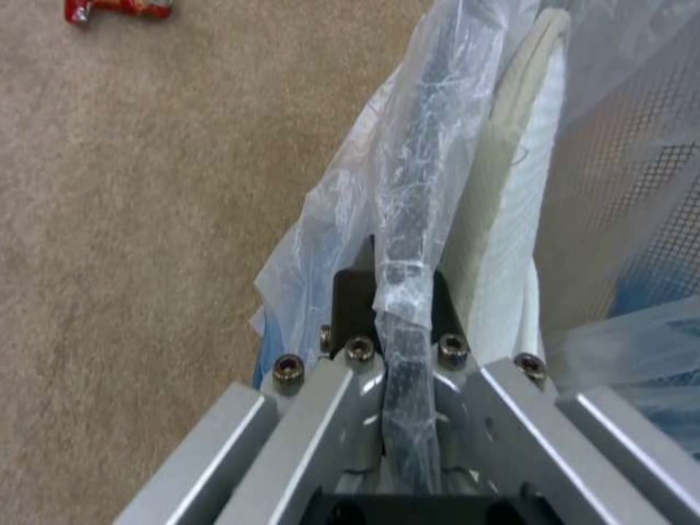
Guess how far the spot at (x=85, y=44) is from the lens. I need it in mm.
About 418mm.
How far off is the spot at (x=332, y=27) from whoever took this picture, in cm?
About 48.6cm.
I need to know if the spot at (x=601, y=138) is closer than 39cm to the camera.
Yes.
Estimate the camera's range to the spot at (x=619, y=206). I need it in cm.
About 19.7cm.
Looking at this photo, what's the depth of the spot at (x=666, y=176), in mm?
About 178mm.
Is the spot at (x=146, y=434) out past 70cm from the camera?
No.
